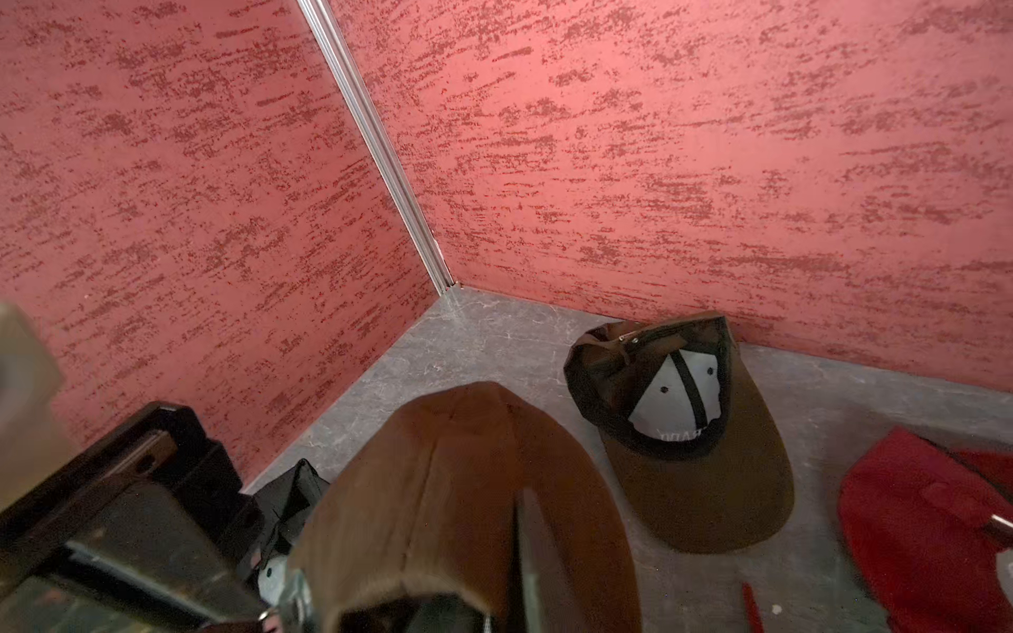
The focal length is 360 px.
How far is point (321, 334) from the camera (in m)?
0.70
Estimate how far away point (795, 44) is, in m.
0.29
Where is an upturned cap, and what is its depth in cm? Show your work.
Location: (708, 493)
Edge pixels: (610, 466), (761, 395)
Size in the image = sqrt((761 - 610)^2 + (466 - 395)^2) = 167 px
Physical size: about 16.3 cm
Distance = focal length * physical size / size in the image = 360 * 16.3 / 167 = 35.1 cm
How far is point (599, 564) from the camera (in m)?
0.07
